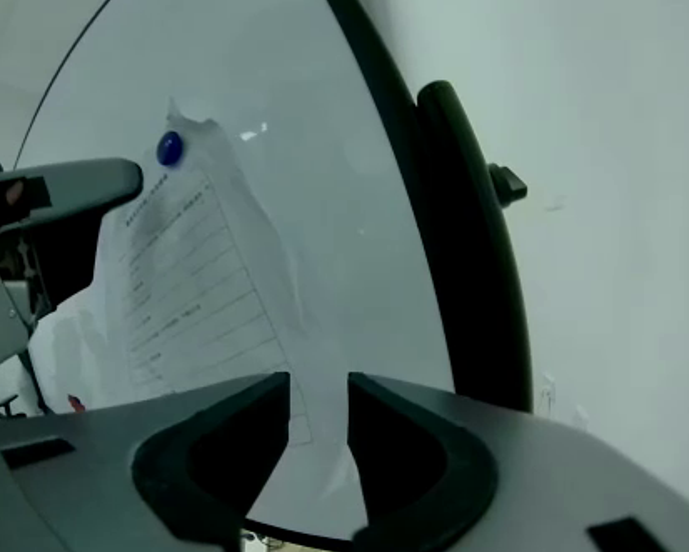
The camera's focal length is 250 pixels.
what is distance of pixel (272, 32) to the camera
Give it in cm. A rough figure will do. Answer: 13 cm.
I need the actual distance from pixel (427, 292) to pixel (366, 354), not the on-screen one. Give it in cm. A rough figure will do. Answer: 5 cm.
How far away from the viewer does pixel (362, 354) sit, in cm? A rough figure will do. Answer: 14 cm.
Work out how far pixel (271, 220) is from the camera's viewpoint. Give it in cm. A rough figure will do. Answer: 15 cm.
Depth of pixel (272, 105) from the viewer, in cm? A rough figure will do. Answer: 14 cm.
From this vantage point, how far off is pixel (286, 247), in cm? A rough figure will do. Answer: 14 cm.
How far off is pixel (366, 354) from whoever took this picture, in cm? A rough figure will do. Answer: 14 cm.
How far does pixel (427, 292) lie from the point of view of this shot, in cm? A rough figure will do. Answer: 13 cm.
